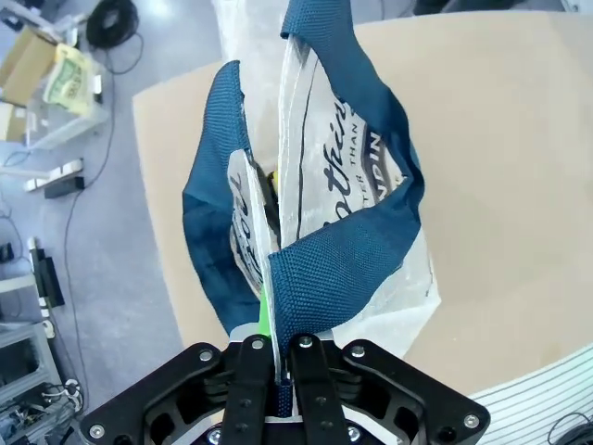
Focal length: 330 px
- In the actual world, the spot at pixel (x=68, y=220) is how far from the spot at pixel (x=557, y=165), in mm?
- 2165 mm or so.
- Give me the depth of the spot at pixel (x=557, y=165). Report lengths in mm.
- It's about 378 mm away.
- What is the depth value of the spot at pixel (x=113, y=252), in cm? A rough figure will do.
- The spot at pixel (x=113, y=252) sits about 160 cm away.
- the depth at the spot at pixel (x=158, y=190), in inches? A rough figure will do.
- 17 in, roughly.
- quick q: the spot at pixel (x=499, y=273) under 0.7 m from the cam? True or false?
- True.
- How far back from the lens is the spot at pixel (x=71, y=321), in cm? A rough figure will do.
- Depth: 171 cm.
